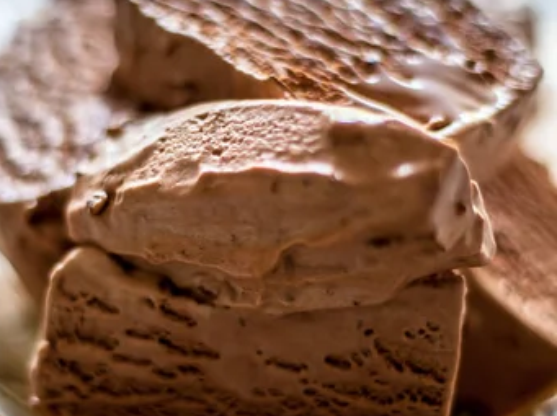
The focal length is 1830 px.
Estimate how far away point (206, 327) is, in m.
0.25
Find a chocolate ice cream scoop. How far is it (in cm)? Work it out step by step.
Position in the image: (250, 382)
Opposite edges: (38, 356), (446, 405)
Size in the image = sqrt((446 - 38)**2 + (405 - 356)**2) = 411 px
True size ~ 5.8 cm
Distance from the camera = focal length * true size / size in the image = 1830 * 5.8 / 411 = 25.8 cm
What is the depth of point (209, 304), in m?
0.25
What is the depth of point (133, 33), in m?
0.27
